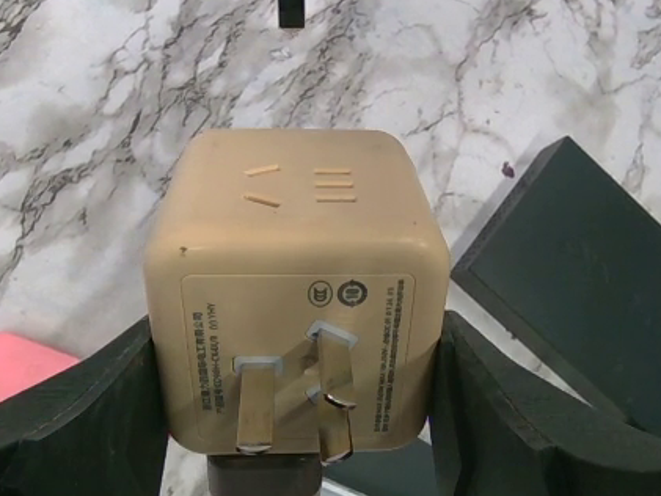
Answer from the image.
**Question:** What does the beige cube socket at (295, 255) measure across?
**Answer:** The real width of the beige cube socket at (295, 255) is roughly 54 millimetres.

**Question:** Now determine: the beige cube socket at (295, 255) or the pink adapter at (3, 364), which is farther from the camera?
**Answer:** Of the beige cube socket at (295, 255) and the pink adapter at (3, 364), the one sitting further away is the pink adapter.

